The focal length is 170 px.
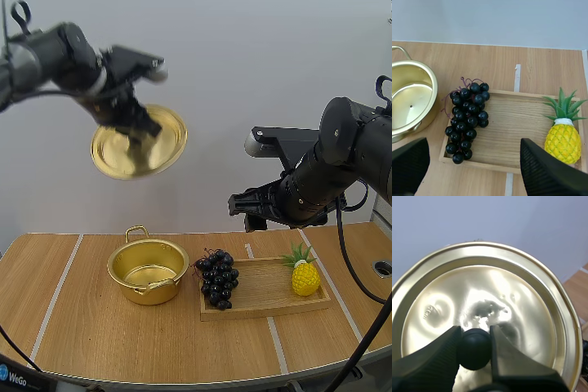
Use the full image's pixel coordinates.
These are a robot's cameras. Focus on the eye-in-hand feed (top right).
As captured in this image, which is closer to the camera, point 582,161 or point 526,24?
point 582,161

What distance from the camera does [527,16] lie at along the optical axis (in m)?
0.358

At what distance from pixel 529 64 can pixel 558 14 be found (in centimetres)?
12.4

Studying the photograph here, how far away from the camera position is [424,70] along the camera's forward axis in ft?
1.147

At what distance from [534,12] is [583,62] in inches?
6.81

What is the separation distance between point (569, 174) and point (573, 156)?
0.221 metres

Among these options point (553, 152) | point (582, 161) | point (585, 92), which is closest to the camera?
point (553, 152)

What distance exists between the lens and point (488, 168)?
0.294m

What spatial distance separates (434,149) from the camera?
339mm

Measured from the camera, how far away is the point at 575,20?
1.148 feet

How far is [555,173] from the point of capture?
6.6 centimetres

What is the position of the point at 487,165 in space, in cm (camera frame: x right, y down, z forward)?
(-0.4, 12.1, 29.6)

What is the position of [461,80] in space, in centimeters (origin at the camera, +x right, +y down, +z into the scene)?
(-7.0, -4.4, 41.1)

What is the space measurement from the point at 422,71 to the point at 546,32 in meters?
0.299

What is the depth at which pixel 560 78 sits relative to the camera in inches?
15.25

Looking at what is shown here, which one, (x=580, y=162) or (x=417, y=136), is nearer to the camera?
(x=580, y=162)

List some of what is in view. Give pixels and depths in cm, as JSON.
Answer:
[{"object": "grapes", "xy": [465, 120], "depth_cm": 31.0}, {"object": "wooden tray", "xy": [513, 123], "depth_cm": 34.0}]

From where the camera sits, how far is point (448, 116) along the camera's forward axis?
1.201ft
